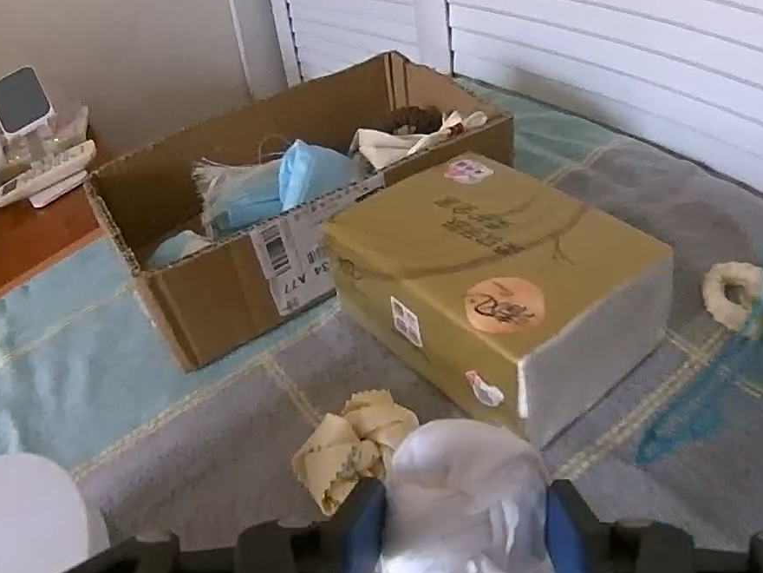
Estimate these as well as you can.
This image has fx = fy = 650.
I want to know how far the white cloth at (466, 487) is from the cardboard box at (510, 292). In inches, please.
roughly 4.7 in

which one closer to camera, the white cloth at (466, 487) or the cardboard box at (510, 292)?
the white cloth

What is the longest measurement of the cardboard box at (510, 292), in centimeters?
roughly 15.1 cm

